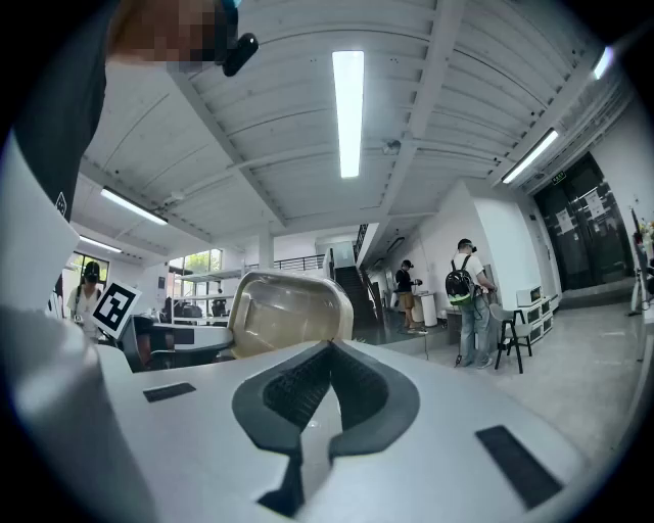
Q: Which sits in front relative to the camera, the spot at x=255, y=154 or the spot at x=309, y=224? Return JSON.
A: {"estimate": "spot at x=255, y=154"}
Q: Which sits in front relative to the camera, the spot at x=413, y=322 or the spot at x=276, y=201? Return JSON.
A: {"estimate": "spot at x=276, y=201"}
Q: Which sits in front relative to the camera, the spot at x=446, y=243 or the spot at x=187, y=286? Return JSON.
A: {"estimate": "spot at x=446, y=243"}
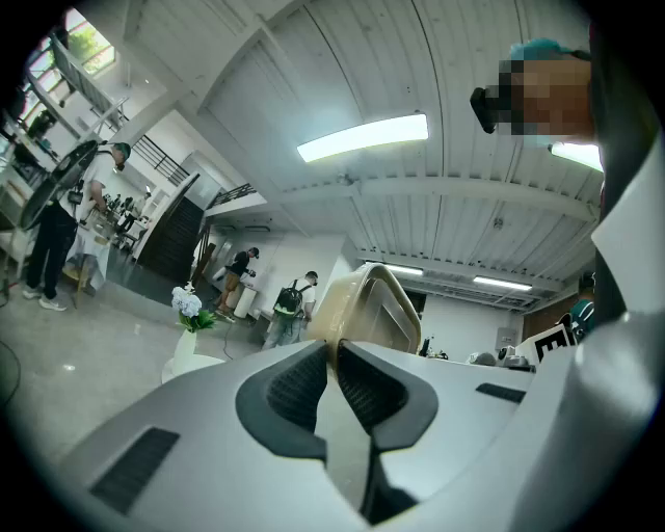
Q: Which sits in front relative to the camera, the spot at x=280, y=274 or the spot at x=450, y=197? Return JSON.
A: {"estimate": "spot at x=450, y=197"}
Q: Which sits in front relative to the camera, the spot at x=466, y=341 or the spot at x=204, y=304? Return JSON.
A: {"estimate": "spot at x=204, y=304"}
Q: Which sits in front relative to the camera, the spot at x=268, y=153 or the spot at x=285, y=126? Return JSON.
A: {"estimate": "spot at x=285, y=126"}
